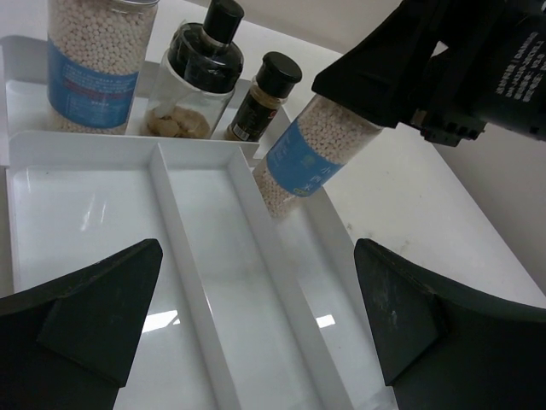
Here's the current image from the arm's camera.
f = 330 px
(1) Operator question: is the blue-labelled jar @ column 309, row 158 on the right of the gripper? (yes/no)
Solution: Yes
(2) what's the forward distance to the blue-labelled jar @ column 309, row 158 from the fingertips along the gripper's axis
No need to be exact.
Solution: Approx. 123 mm
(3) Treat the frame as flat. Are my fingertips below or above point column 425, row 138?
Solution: Below
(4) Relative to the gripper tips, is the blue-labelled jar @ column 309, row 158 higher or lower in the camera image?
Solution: Higher
